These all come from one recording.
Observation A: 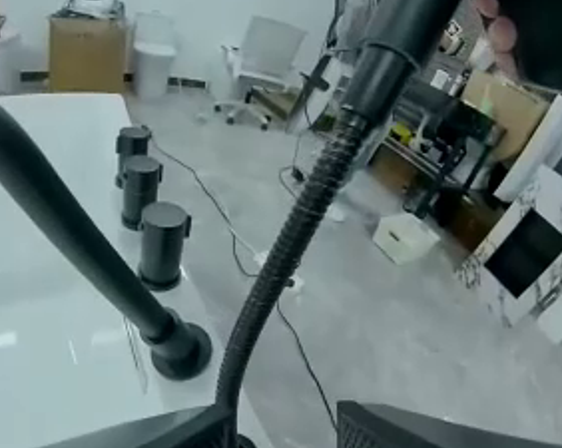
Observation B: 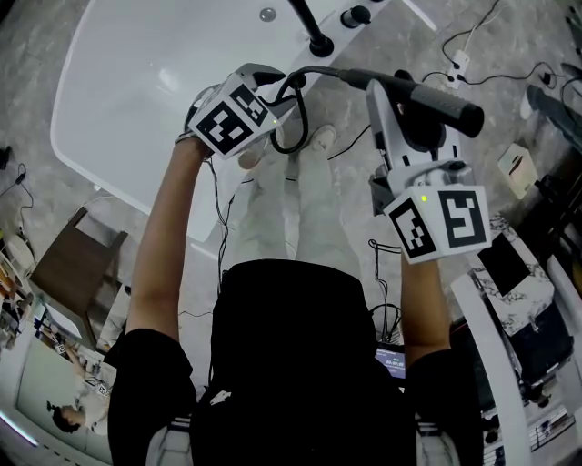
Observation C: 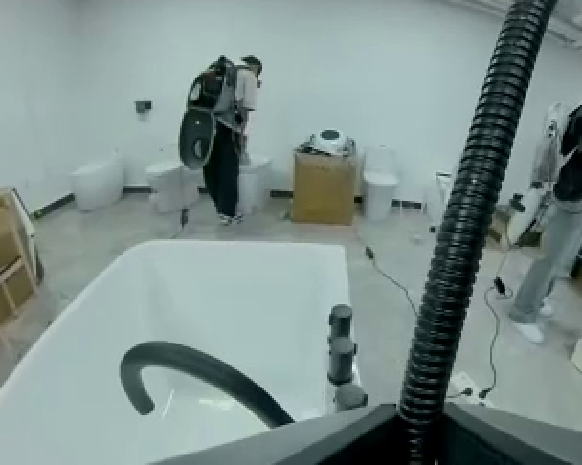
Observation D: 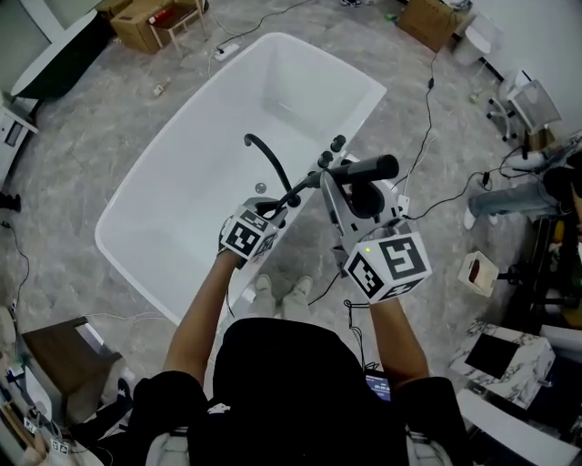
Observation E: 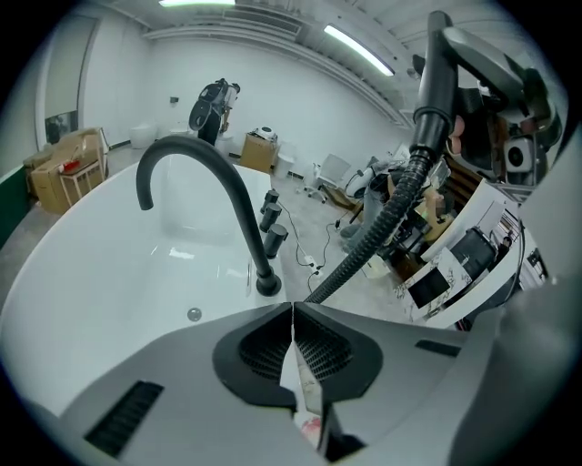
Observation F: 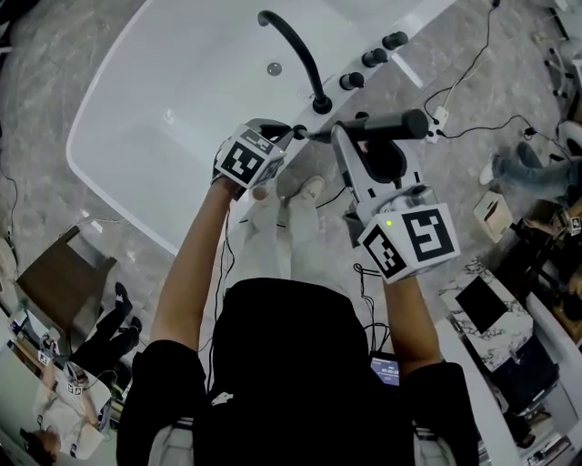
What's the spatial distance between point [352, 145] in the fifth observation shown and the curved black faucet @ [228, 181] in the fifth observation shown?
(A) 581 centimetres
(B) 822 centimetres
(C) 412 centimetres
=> C
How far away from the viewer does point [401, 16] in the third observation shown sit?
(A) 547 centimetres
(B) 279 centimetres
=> B
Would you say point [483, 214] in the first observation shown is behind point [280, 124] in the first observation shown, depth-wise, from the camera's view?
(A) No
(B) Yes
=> A
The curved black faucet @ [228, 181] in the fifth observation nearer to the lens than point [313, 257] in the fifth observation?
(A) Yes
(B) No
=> A
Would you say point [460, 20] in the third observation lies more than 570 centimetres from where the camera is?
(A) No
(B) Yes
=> A
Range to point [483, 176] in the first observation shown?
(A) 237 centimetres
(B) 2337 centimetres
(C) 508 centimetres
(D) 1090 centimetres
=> A
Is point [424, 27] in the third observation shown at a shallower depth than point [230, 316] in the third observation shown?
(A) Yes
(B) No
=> B
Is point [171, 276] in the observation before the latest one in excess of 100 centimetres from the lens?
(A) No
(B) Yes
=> A
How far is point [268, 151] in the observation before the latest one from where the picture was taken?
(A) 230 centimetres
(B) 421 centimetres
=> A
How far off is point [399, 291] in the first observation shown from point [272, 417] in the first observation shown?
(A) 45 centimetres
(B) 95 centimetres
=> B
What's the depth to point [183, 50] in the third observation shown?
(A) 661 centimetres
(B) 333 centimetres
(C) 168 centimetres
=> B
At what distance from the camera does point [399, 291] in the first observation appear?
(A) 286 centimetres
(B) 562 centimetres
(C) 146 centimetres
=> C
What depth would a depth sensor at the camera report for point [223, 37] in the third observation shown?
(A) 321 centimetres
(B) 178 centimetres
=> A
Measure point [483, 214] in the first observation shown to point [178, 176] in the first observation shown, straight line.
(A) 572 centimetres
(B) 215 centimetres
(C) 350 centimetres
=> B
